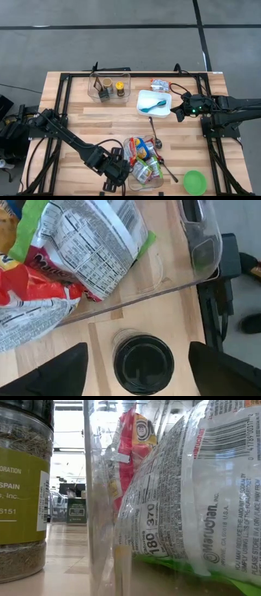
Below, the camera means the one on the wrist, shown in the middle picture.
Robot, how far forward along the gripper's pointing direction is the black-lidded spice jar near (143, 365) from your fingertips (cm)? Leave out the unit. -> 3.1
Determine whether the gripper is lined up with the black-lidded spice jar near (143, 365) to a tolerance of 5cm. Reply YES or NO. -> YES
